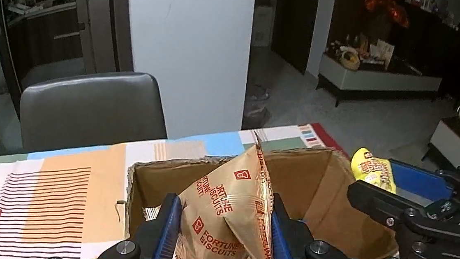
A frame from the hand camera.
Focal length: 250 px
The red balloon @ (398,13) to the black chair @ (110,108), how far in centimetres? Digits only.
249.0
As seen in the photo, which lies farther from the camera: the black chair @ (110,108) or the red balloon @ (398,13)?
red balloon
